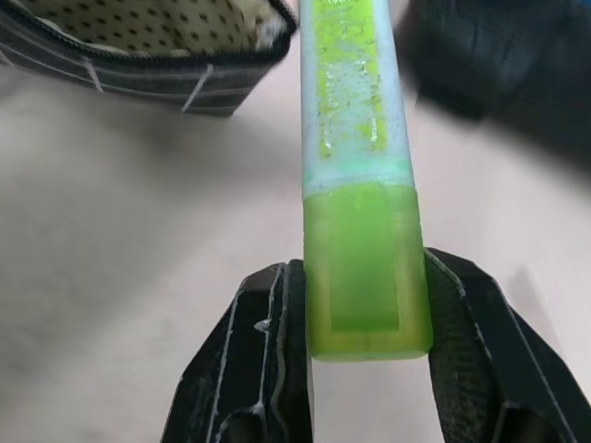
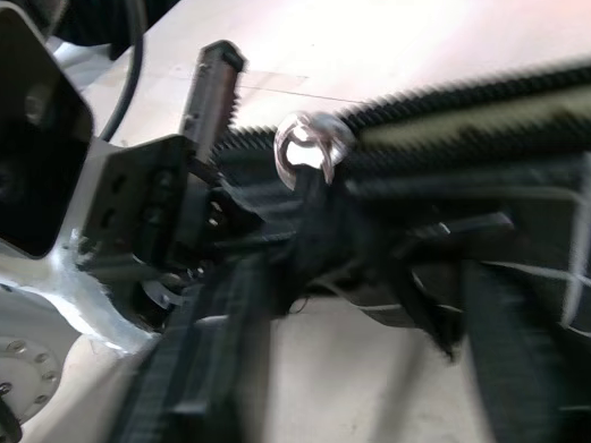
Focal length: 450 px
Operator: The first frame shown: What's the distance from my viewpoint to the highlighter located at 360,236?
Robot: 89 mm
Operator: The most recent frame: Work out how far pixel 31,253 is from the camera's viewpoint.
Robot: 108 mm
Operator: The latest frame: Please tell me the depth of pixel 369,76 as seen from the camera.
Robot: 341 mm
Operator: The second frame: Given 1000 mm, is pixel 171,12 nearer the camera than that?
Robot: yep
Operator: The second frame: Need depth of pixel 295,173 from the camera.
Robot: 89 mm
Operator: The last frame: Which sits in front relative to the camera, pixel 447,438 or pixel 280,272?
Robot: pixel 280,272
